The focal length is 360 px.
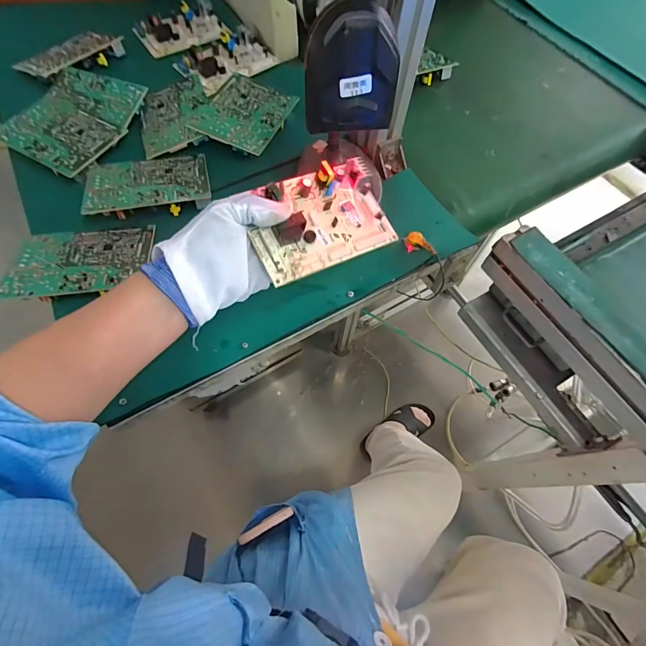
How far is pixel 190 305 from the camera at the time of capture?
0.958 feet

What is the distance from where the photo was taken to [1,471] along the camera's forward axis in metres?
0.224

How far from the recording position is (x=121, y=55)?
0.574m

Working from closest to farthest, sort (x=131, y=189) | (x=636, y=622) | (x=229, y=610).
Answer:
(x=229, y=610) < (x=131, y=189) < (x=636, y=622)

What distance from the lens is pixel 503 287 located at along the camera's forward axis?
441 mm

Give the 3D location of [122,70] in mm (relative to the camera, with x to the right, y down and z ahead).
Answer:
(-313, -393, 569)

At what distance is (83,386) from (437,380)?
109.4 centimetres

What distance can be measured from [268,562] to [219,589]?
0.215 metres

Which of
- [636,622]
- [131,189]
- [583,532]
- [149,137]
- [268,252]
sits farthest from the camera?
[583,532]

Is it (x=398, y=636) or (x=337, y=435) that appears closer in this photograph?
(x=398, y=636)

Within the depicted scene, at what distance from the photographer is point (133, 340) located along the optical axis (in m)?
0.279

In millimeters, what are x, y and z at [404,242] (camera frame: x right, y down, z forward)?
(96, -95, 430)

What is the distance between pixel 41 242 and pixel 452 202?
1.591 feet

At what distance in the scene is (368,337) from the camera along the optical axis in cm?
120.9

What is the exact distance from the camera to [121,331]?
0.274m

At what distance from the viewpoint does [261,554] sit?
1.492 feet

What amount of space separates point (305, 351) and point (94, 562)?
93.9 centimetres

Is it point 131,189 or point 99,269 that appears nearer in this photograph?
point 99,269

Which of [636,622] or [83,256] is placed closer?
[83,256]

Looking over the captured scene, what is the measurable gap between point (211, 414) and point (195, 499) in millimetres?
228

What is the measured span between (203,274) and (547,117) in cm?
56.3

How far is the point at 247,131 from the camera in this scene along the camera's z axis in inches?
18.43

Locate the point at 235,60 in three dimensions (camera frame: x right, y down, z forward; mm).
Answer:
(-139, -415, 577)
